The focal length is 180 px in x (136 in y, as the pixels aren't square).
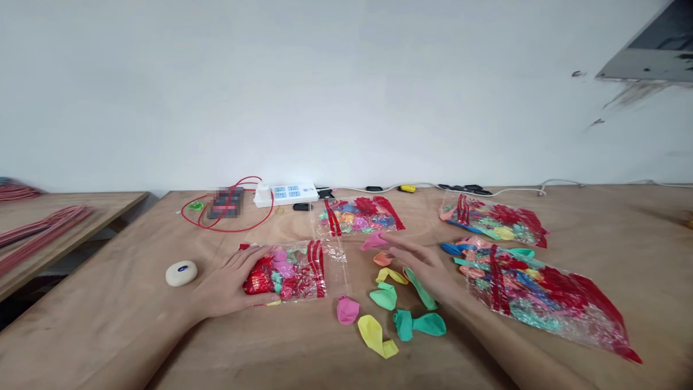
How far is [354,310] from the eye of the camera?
1.042ft

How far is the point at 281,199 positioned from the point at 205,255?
254 millimetres

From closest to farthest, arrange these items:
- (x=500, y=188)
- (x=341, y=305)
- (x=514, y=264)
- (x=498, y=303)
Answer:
1. (x=341, y=305)
2. (x=498, y=303)
3. (x=514, y=264)
4. (x=500, y=188)

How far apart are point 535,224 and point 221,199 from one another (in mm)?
899

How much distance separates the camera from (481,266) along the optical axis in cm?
39.6

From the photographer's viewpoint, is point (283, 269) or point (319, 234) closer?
point (283, 269)

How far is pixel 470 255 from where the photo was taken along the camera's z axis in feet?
1.422

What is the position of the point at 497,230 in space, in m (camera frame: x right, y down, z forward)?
(0.391, 0.125, 0.521)

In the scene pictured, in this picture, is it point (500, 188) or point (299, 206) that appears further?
point (500, 188)

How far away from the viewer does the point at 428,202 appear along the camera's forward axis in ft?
2.079

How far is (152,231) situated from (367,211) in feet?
1.863

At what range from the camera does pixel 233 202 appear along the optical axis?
0.538 metres

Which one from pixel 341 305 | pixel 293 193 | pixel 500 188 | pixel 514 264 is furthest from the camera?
pixel 500 188

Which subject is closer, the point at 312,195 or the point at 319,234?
the point at 319,234

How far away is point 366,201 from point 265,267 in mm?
330

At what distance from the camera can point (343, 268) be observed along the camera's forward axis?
387 mm

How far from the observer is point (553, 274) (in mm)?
405

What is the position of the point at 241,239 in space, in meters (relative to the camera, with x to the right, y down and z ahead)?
(-0.258, 0.145, 0.422)

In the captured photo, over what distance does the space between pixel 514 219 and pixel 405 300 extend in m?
0.417

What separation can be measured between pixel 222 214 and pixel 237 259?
212mm

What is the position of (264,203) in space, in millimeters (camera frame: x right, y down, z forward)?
(-240, 32, 513)

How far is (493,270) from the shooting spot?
40.1 cm

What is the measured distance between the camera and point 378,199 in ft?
1.833
